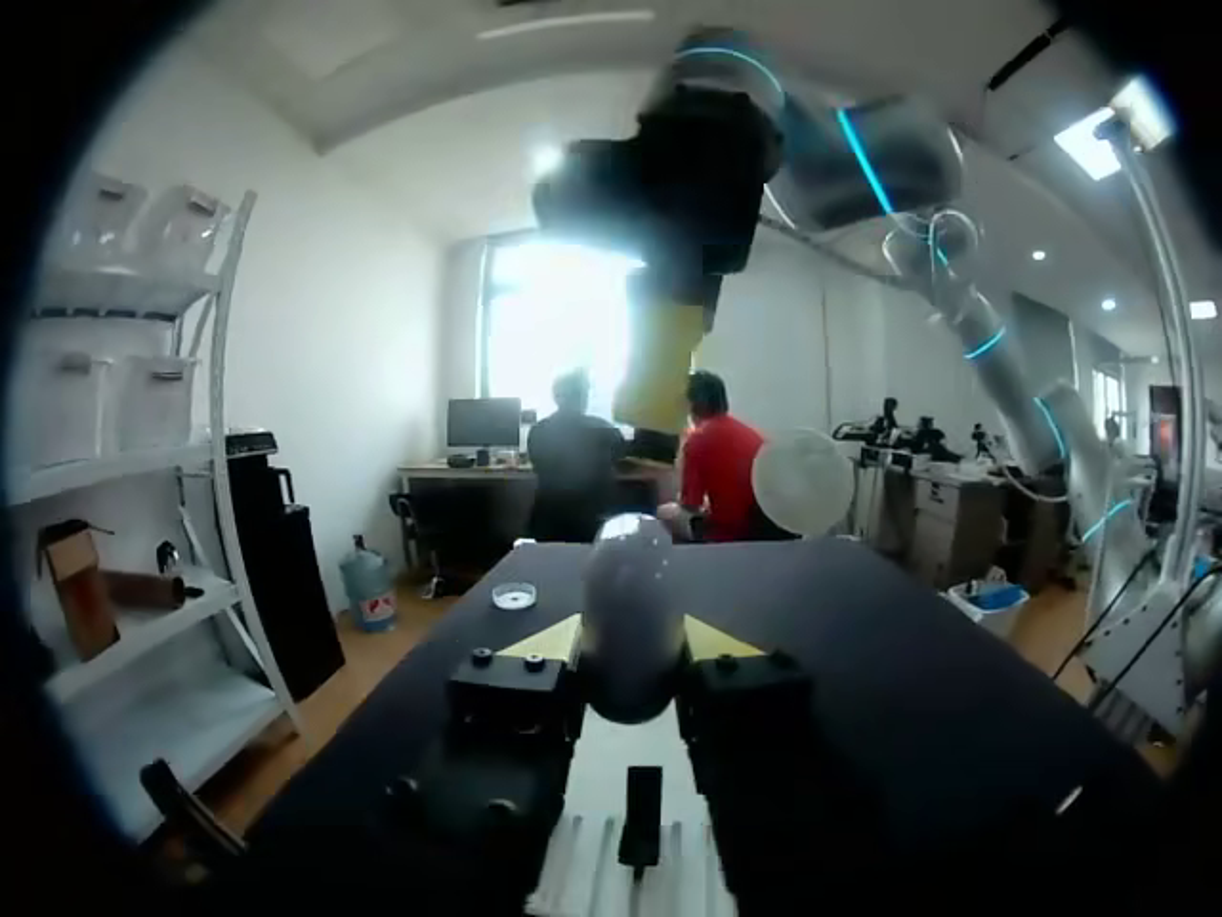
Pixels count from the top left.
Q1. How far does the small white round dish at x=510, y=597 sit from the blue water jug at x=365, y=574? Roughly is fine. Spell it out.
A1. One hundred fifty-three centimetres.

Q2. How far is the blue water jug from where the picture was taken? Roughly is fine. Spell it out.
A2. One hundred fifty-five centimetres.

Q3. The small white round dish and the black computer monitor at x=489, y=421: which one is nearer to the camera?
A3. The small white round dish.

